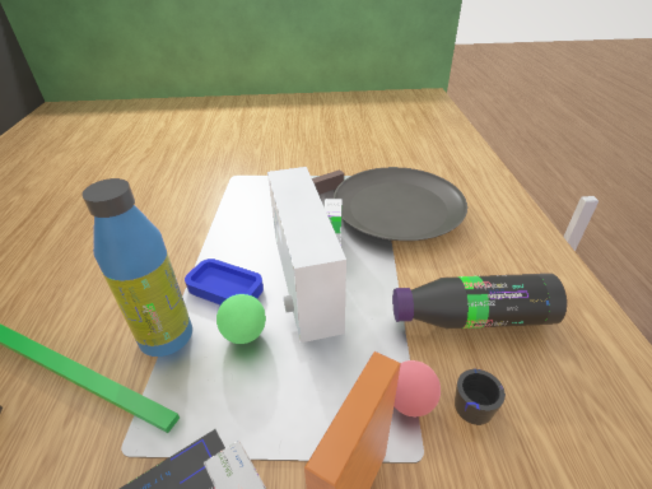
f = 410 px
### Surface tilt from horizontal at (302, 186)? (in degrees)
0 degrees

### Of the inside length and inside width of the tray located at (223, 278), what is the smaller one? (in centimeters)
3.1cm

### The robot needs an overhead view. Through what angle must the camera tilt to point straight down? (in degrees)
51 degrees

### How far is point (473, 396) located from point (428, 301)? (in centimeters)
8.2cm

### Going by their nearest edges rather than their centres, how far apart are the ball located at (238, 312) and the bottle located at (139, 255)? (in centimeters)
2.7cm

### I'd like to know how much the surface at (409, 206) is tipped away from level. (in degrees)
0 degrees

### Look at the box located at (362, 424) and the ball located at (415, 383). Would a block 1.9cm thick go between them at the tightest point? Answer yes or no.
Yes

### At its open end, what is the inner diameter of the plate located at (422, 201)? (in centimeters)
16.1cm

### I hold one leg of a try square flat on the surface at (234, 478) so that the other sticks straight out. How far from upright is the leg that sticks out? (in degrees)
0 degrees

